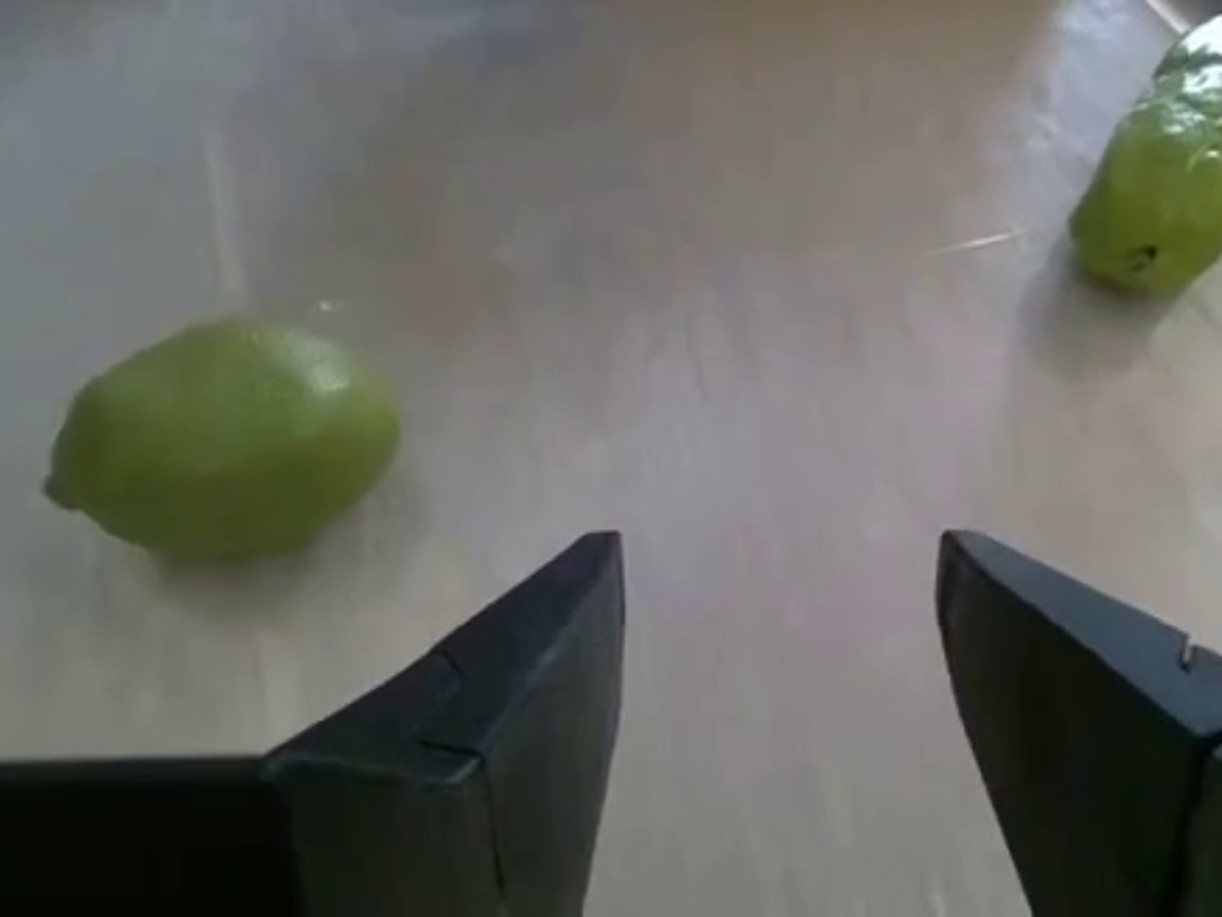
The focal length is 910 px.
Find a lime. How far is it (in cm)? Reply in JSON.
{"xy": [225, 441], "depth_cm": 16.3}
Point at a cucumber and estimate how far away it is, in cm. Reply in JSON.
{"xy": [1209, 127], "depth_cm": 23.6}
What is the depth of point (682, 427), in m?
0.217
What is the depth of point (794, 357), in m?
0.233
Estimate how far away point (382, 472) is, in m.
0.185
